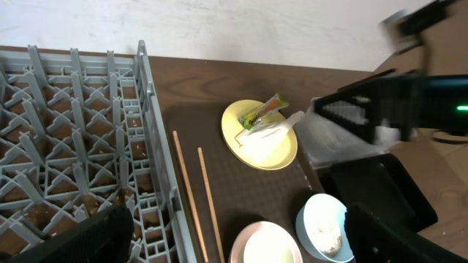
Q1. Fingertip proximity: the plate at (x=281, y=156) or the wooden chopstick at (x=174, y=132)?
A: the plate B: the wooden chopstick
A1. B

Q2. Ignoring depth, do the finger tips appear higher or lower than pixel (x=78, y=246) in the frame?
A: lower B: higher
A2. B

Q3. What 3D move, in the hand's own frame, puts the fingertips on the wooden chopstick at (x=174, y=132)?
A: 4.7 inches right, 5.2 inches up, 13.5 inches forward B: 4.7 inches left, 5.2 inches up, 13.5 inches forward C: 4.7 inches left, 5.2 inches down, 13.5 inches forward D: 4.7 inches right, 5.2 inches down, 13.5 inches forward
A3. C

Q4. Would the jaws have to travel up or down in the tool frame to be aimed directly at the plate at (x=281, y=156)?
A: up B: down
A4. B

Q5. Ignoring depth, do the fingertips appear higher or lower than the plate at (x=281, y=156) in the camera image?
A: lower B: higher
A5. A

